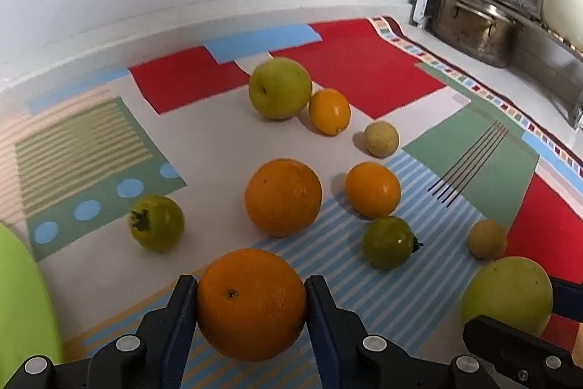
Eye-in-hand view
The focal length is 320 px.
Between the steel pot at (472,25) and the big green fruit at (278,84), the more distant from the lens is the steel pot.
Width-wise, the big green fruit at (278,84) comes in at 4.8 cm.
